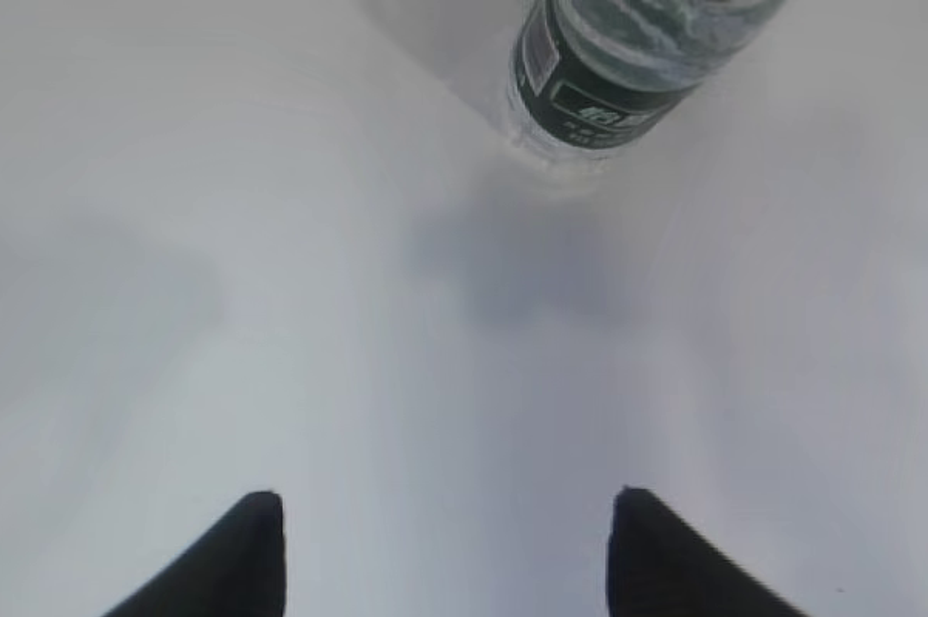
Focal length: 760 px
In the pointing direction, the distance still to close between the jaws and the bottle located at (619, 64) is 114 millimeters.
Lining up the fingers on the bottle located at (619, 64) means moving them 46 millimeters right and 70 millimeters up.
